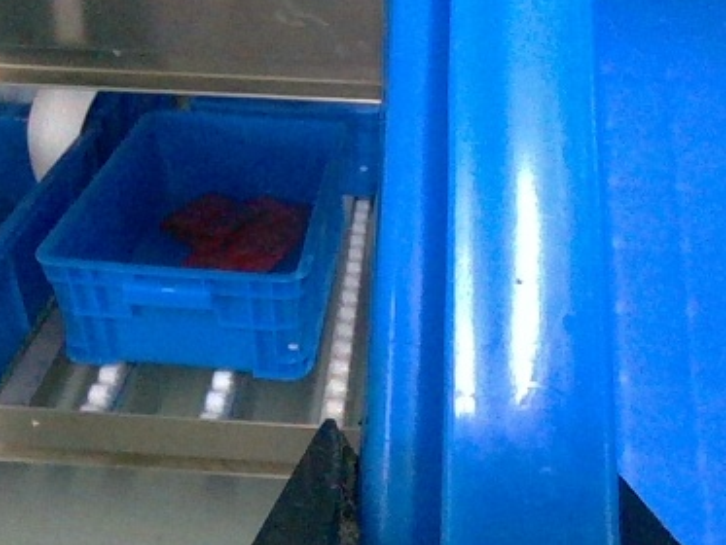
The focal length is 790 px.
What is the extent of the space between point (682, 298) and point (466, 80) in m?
0.177

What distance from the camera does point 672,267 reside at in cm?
23.8

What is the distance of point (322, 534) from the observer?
0.078 metres

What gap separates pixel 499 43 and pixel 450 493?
0.151 feet

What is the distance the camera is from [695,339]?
0.755ft

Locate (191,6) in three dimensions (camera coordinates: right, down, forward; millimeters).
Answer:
(-105, -164, 487)

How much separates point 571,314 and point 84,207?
1020 mm

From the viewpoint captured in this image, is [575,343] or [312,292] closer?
[575,343]

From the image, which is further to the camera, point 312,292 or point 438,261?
point 312,292

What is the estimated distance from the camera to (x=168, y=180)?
128.9cm

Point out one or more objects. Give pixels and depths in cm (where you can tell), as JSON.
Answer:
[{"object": "small blue bin", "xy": [201, 275]}, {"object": "box", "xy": [522, 255], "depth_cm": 7.7}]

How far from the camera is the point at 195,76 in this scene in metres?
0.515

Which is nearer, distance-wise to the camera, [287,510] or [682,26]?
[287,510]

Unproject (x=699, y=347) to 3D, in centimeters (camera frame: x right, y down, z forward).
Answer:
(10.0, 2.2, 22.9)

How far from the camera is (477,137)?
8.0cm

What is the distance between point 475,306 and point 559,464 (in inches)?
0.65

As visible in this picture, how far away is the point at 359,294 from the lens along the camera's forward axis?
114.2cm

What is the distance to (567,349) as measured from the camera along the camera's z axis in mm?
73
